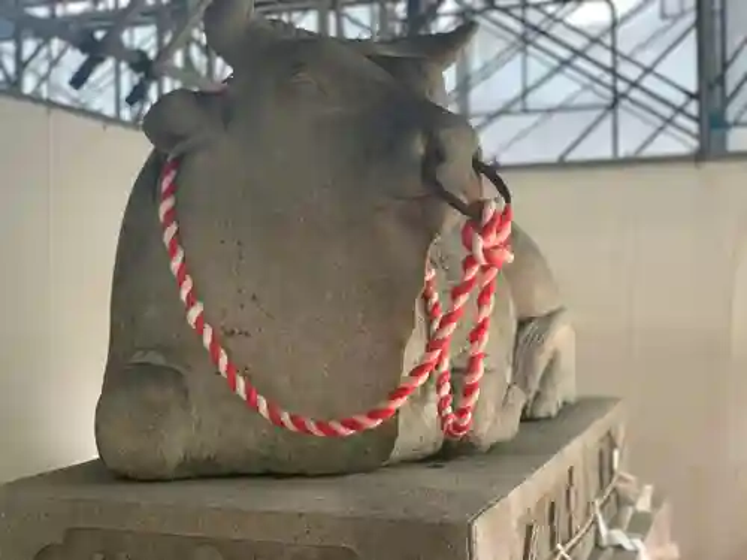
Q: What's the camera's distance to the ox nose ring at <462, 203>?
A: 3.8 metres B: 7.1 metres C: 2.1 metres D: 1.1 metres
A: C
